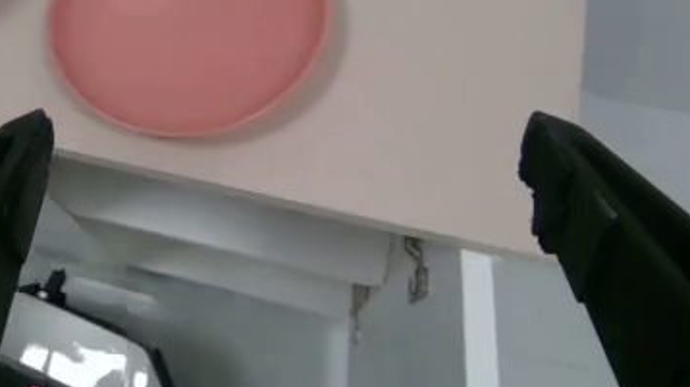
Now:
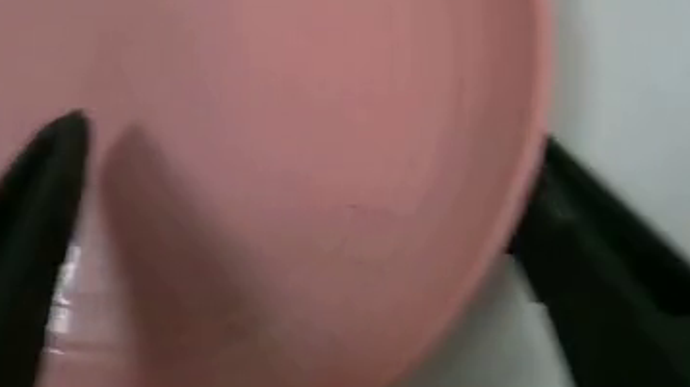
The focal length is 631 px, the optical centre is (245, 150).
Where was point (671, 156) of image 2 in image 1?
[368, 39]
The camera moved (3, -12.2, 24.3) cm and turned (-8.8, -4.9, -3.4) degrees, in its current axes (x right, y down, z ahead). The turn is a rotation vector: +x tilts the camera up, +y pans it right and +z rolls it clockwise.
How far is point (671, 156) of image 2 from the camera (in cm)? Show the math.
Same point in image 1: (368, 39)
Lens distortion: small
Corrected for the turn = (368, 39) rotated by (8.8, 4.9, 3.4) degrees = (441, -58)
Parallax in x = 441 − 671 = -230 px
Pixels from centre = 441 − 245 = 196 px
Depth = (focal length × move right − pixels from centre × move ahead) / parallax = (631 × 3 − 196 × 24.3) / (-230) = (1893 − 4762.8) / (-230) = -2869.8 / (-230) = 12.5 cm
